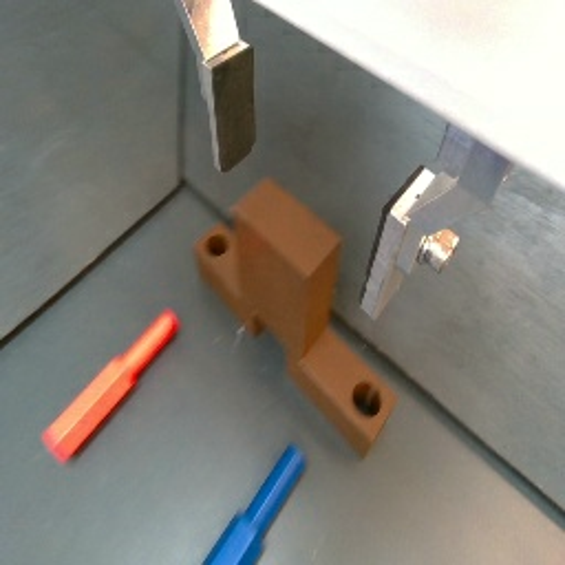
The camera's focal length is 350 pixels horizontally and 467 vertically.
Does point (38,232) or point (133,193) sit farther from the camera? Answer in JSON.

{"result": "point (133,193)"}

Does point (325,254) or point (250,323) sit farther from the camera? Answer in JSON.

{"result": "point (250,323)"}

Does point (276,197) or point (186,345) sit farther from the camera? Answer in JSON.

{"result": "point (186,345)"}

how far away is point (460,409) from the camera in this shot
Measure in centimeters. Answer in JSON.

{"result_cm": 24.1}

how far between point (325,254) and point (133,193)
Measure in centimeters. Answer in JSON.

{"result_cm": 22.5}

